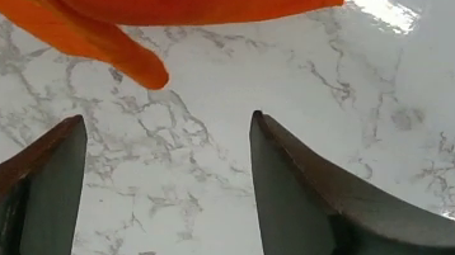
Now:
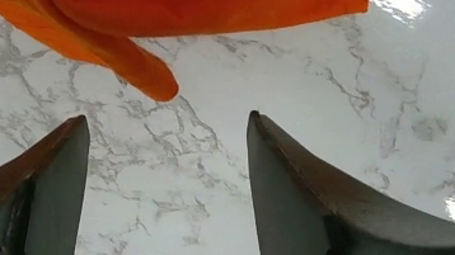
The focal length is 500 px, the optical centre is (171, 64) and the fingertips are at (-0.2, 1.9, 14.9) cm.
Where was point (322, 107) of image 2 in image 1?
[306, 99]
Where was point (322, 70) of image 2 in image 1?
[304, 63]
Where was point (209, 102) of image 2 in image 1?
[199, 96]
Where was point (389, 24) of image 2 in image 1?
[364, 18]
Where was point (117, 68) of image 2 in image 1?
[112, 57]
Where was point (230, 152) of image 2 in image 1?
[221, 146]
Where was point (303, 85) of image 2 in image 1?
[287, 78]
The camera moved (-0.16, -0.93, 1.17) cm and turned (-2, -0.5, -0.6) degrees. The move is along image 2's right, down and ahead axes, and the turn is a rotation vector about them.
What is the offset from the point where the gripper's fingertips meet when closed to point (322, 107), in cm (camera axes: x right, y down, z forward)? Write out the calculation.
Same point in image 1: (306, 99)
Lens distortion: small
Without the rotation = (306, 99) rotated by (2, 0.5, 0.6) degrees = (310, 83)
Shift in y = 83 - 107 = -24 px
Pixels from centre = 83 - 64 = 19 px
Depth = (focal length * move down - pixels from centre * move ahead) / shift = (500 * (-0.93) - 19 * 1.17) / (-24) = (-465 - 22.23) / (-24) = -487.23 / (-24) = 20.3 cm
Right of the camera = (x - centre x) * depth / focal length = (322 - 171) * 20.3 / 500 = 6.1 cm
Down from the camera = (y - centre y) * depth / focal length = (107 - 64) * 20.3 / 500 = 1.7 cm
From the fingertips = (right, down, depth) - fingertips = (6.1, 1.7, 20.3) - (-0.2, 1.9, 14.9) = (6.3, -0.2, 5.4) cm
Would the fingertips close on that exact spot? no
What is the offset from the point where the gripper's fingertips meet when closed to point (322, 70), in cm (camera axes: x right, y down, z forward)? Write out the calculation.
Same point in image 1: (304, 63)
Lens distortion: small
Without the rotation = (304, 63) rotated by (2, 0.5, 0.6) degrees = (309, 47)
Shift in y = 47 - 70 = -23 px
Pixels from centre = 47 - 64 = -17 px
Depth = (focal length * move down - pixels from centre * move ahead) / shift = (500 * (-0.93) - (-17) * 1.17) / (-23) = (-465 - (-19.89)) / (-23) = -445.11 / (-23) = 19.4 cm
Right of the camera = (x - centre x) * depth / focal length = (322 - 171) * 19.4 / 500 = 5.9 cm
Down from the camera = (y - centre y) * depth / focal length = (70 - 64) * 19.4 / 500 = 0.2 cm
From the fingertips = (right, down, depth) - fingertips = (5.9, 0.2, 19.4) - (-0.2, 1.9, 14.9) = (6.1, -1.7, 4.5) cm
Would the fingertips close on that exact spot? no
